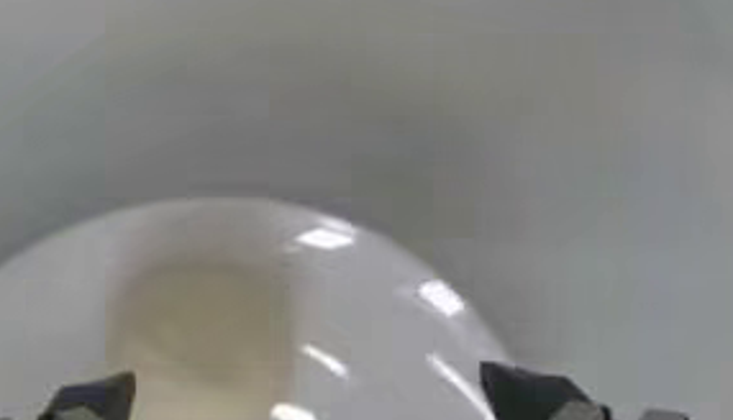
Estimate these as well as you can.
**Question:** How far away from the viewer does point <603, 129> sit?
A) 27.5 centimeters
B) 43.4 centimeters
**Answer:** B)

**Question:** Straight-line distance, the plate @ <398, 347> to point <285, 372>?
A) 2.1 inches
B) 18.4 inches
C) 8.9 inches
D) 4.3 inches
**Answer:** A)

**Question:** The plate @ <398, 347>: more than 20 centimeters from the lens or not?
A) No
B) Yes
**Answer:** B)

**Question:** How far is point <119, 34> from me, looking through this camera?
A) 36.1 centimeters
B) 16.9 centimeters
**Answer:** A)

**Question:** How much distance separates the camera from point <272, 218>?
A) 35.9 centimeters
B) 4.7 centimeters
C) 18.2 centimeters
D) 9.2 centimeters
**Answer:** A)

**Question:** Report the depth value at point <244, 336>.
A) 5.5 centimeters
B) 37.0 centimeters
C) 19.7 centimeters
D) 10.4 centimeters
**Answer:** B)

